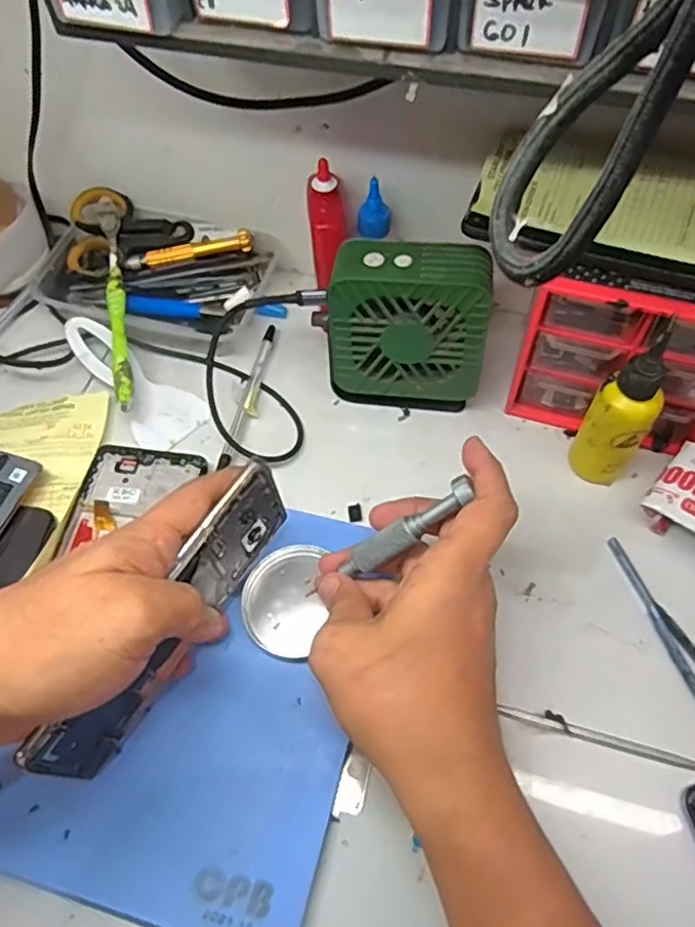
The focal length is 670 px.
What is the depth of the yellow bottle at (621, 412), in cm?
39.9
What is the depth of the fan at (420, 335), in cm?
43.5
